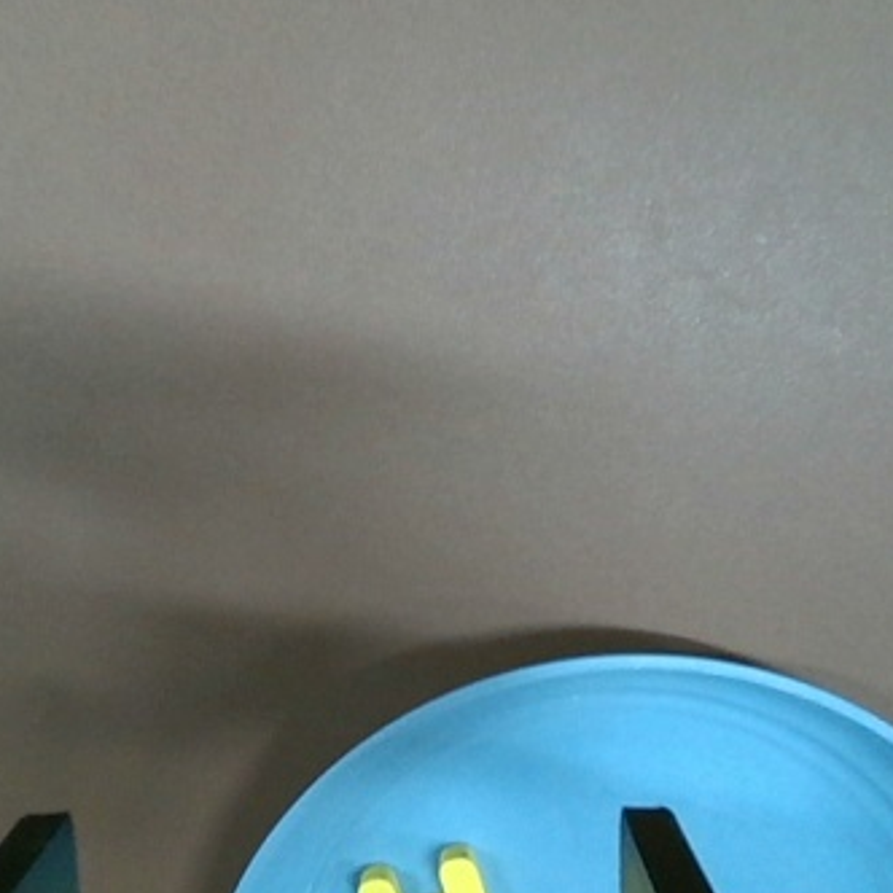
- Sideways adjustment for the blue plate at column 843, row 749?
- Right by 4in
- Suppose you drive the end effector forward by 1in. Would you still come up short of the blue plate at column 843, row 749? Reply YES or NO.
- YES
